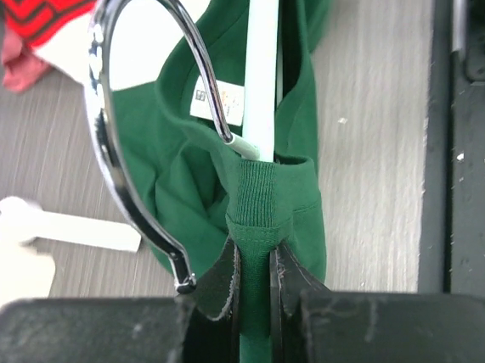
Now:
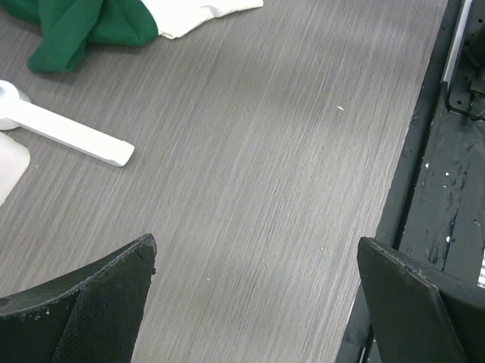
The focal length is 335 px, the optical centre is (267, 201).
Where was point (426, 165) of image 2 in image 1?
[459, 157]
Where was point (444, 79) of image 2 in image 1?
[456, 47]
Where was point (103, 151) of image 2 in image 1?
[114, 241]
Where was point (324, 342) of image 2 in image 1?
out of view
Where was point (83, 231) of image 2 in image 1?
hidden
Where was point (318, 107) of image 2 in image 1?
[318, 127]
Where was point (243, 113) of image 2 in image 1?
hidden
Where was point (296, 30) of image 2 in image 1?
hidden
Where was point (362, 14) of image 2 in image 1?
[339, 6]
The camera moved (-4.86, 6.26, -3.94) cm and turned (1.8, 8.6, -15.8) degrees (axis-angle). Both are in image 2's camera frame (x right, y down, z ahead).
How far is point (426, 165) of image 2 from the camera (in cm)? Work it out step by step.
Match in image 1: (459, 157)
Lens distortion: small
Corrected for the turn = (459, 157) rotated by (-1.8, -8.6, 15.8) degrees = (400, 214)
Parallax in y = 214 - 165 = 49 px
Pixels from centre = 214 - 201 = 13 px
Depth = (focal length * move down - pixels from centre * move ahead) / parallax = (335 * 6.26 - 13 * (-3.94)) / 49 = (2097.1 - (-51.22)) / 49 = 2148.32 / 49 = 43.8 cm
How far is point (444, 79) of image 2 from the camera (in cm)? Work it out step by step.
Match in image 1: (456, 47)
Lens distortion: small
Corrected for the turn = (456, 47) rotated by (-1.8, -8.6, 15.8) degrees = (423, 116)
Parallax in y = 116 - 79 = 37 px
Pixels from centre = 116 - 201 = -85 px
Depth = (focal length * move down - pixels from centre * move ahead) / parallax = (335 * 6.26 - (-85) * (-3.94)) / 37 = (2097.1 - 334.9) / 37 = 1762.2 / 37 = 47.6 cm
